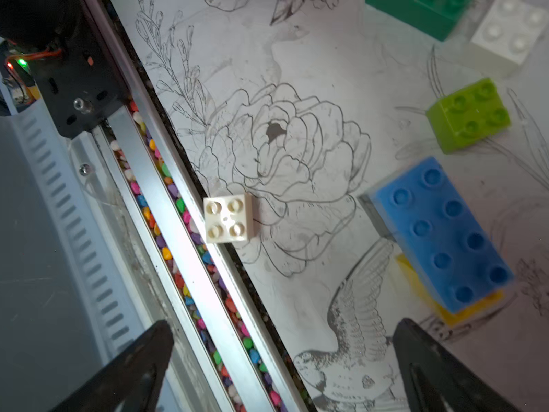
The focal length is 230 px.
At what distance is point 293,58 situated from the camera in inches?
7.03

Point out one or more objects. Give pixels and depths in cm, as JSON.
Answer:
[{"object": "long blue brick", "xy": [443, 235], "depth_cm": 10.4}]

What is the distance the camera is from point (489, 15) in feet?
0.447

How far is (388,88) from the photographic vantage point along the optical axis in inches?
6.50

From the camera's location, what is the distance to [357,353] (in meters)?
0.168

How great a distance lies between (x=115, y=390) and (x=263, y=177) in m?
0.139

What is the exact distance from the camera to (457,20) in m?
0.141

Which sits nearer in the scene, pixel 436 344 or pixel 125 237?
pixel 436 344

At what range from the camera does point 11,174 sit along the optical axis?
0.222 m

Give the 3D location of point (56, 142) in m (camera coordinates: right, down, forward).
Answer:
(-0.195, -0.053, 0.213)

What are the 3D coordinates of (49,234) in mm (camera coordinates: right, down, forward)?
(-201, 23, 215)

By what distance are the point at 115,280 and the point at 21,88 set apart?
0.600 feet

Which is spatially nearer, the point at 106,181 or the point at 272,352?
the point at 272,352

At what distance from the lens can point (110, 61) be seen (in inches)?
7.91

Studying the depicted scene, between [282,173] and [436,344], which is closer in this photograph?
[436,344]

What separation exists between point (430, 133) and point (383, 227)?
7.0 cm

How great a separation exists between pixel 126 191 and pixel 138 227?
0.031 meters

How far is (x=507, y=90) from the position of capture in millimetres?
151
